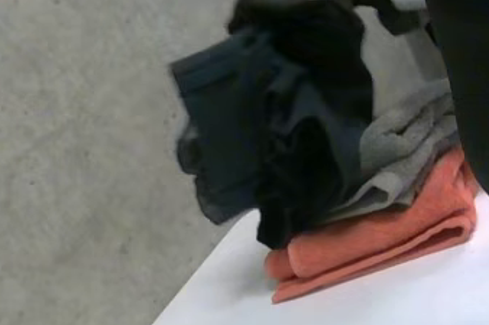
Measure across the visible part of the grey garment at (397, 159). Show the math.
Actual span ≈ 7.1 cm
Endpoints: (363, 133), (423, 180)
Span in pixels = sqrt((423 - 363)^2 + (180 - 133)^2) = 76 px
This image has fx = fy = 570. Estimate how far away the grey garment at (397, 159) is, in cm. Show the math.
Distance from the camera = focal length * actual span / span in pixels = 570 * 7.1 / 76 = 53.2 cm
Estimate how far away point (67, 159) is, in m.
0.809
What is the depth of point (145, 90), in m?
0.943
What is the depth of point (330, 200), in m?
0.549
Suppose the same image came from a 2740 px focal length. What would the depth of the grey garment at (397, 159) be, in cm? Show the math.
Distance from the camera = focal length * actual span / span in pixels = 2740 * 7.1 / 76 = 256.0 cm
